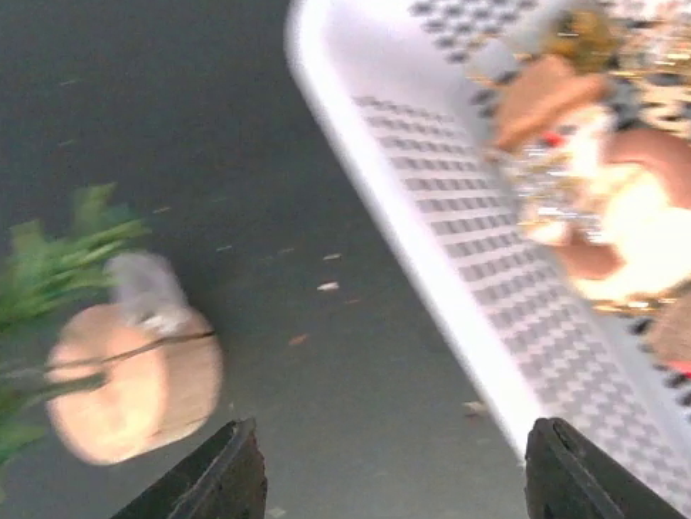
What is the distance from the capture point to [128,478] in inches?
15.62

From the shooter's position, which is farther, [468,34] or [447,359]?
[447,359]

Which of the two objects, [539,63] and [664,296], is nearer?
[664,296]

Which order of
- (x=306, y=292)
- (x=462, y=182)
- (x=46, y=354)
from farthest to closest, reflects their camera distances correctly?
1. (x=46, y=354)
2. (x=306, y=292)
3. (x=462, y=182)

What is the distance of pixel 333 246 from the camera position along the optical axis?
0.334 m

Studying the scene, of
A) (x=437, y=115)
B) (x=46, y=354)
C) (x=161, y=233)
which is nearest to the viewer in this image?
(x=437, y=115)

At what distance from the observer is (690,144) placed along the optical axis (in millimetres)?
237

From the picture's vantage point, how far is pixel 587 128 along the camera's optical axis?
25.0 cm

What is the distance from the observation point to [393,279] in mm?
317

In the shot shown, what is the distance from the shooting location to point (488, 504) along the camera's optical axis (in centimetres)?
29.0

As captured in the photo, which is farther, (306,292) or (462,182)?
(306,292)

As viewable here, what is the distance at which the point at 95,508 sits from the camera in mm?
409

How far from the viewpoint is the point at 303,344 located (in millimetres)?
341

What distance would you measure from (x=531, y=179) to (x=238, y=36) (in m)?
0.222

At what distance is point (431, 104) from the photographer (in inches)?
10.75

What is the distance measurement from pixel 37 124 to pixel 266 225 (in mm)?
231

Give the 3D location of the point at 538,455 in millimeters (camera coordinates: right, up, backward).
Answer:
(31, -31, -87)

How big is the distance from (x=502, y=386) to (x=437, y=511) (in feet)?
0.489

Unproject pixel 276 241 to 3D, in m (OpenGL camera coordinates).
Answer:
(-0.043, 0.012, -0.351)

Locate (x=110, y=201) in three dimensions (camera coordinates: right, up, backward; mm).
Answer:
(-170, 42, -414)

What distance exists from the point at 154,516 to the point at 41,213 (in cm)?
44.2

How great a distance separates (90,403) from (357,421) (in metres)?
0.161

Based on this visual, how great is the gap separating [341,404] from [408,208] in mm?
164
